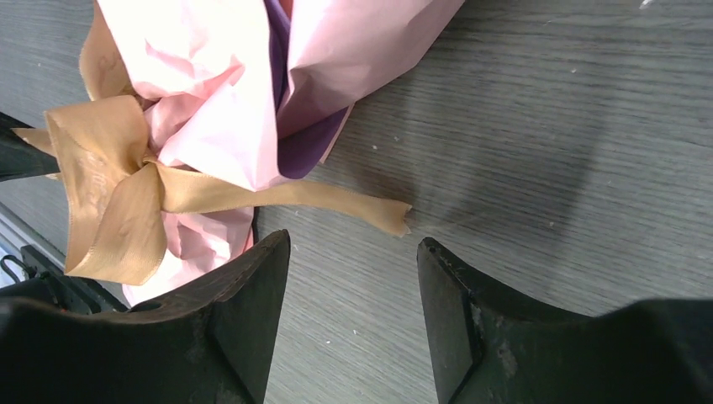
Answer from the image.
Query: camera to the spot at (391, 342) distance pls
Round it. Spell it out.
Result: seven inches
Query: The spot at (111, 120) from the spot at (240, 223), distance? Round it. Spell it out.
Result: three inches
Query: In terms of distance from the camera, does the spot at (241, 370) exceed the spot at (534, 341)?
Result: yes
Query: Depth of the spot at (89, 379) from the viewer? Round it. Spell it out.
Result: two inches
